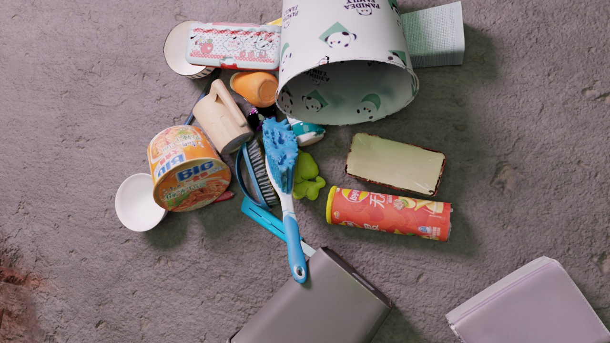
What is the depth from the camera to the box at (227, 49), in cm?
81.7
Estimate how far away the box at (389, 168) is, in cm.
78.8
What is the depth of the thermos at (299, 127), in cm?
84.3
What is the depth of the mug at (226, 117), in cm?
85.7
